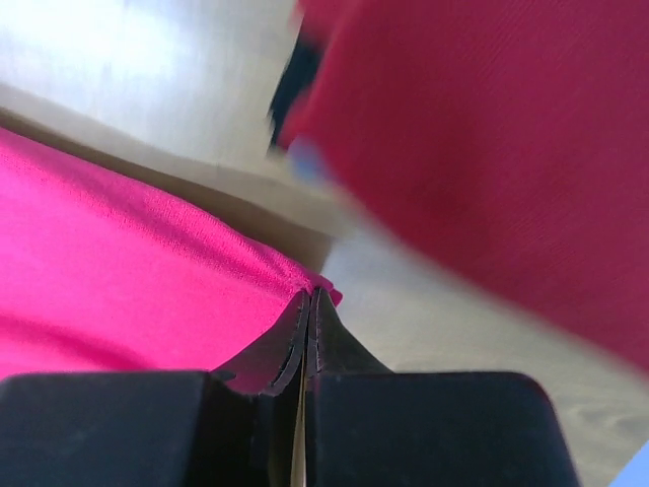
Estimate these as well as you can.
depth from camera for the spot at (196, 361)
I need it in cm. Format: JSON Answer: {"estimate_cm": 19.8}
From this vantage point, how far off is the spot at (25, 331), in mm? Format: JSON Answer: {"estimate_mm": 188}
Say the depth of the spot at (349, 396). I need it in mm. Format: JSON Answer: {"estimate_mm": 33}
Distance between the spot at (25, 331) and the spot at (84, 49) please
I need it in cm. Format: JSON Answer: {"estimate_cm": 13.2}
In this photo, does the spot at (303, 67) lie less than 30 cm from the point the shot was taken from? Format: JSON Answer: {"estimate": true}
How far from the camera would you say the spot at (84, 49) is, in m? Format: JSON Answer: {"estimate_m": 0.145}
